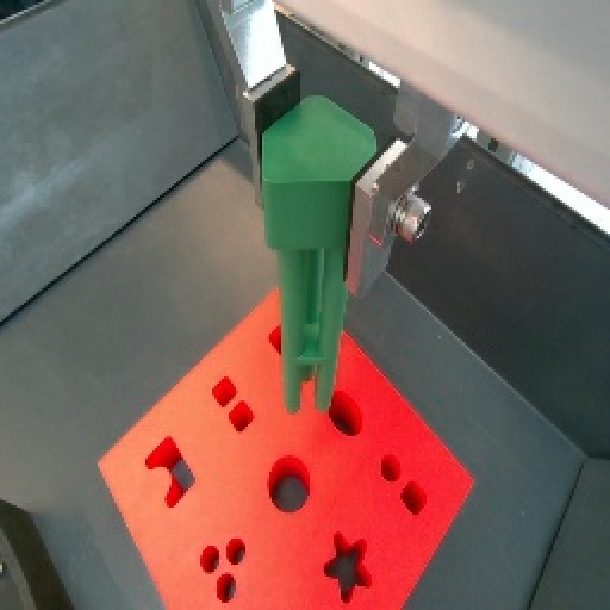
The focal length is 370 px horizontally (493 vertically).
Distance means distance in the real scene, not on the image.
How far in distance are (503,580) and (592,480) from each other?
0.376 ft

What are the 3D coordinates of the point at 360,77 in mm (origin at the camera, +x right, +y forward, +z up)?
(66, 388, 179)

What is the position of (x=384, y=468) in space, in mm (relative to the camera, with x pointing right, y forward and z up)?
(79, 339, -112)

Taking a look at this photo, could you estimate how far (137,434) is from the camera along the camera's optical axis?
0.329 m

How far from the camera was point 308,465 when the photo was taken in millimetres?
322

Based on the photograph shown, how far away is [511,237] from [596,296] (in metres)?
0.073

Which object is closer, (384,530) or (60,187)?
(384,530)

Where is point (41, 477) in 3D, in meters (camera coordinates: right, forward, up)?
(-0.251, 0.360, -0.127)

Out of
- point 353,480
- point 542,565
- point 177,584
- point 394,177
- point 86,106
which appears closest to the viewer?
point 394,177

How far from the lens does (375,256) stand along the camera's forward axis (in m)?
0.131

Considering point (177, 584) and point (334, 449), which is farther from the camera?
point (334, 449)

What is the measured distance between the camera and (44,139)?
0.414m

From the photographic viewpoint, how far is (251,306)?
0.449 m

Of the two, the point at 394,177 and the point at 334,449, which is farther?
the point at 334,449

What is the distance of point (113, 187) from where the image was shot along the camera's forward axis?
47.5 cm

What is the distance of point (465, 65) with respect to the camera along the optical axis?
6.5 cm

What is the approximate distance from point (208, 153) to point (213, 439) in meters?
0.348

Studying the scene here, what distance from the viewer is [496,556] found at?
34.2cm

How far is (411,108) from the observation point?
3.97 inches

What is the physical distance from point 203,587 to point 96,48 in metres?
0.443

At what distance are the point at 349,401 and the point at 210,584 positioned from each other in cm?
16.4

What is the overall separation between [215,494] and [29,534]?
169 mm

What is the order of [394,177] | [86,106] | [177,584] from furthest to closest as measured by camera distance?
1. [86,106]
2. [177,584]
3. [394,177]
